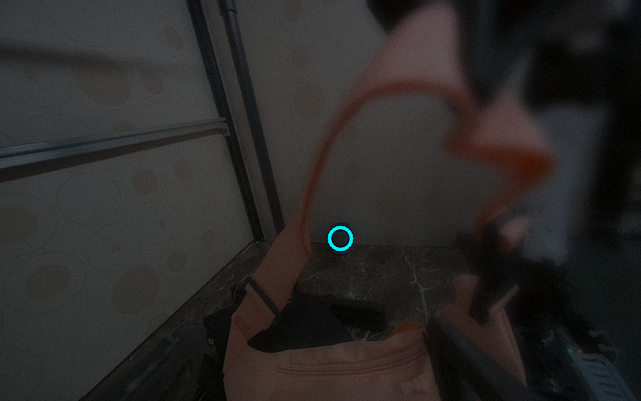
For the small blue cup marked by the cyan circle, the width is 75 millimetres.
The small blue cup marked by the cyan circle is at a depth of 661 millimetres.
